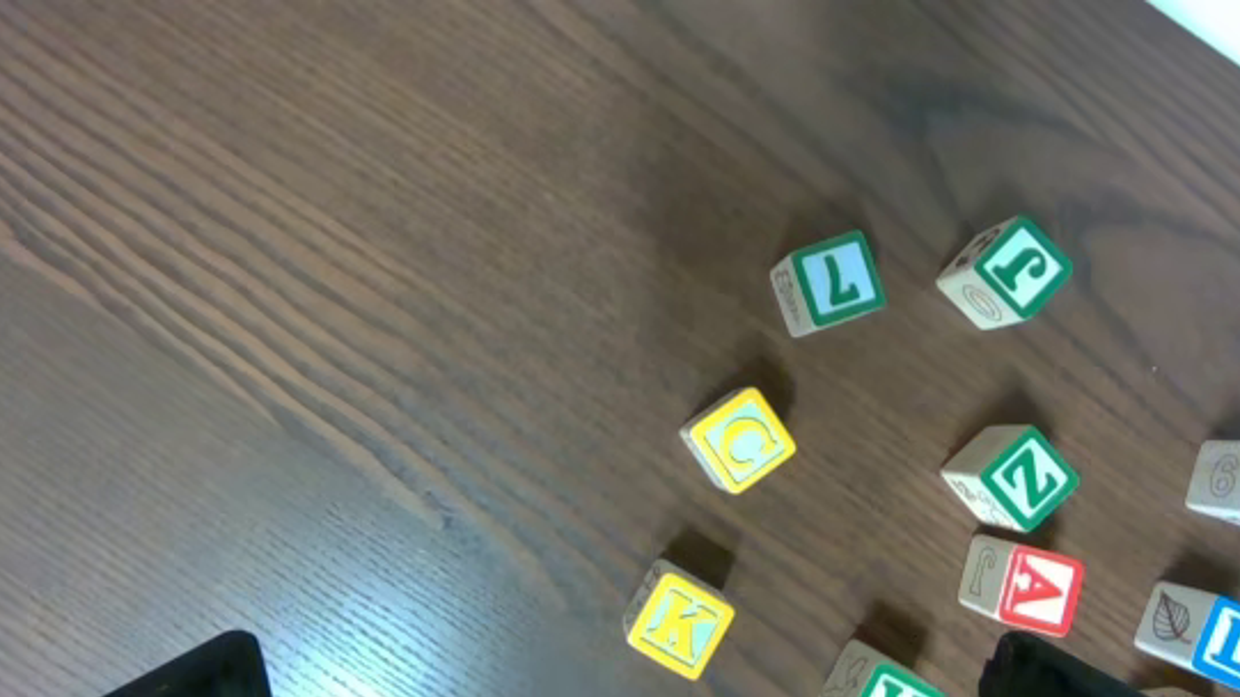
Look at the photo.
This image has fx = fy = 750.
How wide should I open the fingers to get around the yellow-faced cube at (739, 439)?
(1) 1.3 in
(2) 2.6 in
(1)
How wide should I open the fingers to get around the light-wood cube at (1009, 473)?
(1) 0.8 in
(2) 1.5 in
(2)
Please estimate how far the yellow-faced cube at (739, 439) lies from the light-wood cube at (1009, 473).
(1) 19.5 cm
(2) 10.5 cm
(2)
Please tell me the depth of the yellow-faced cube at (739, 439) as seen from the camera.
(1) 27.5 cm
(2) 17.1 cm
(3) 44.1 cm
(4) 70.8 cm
(1)
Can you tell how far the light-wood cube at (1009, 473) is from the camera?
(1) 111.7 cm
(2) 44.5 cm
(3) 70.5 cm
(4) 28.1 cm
(4)
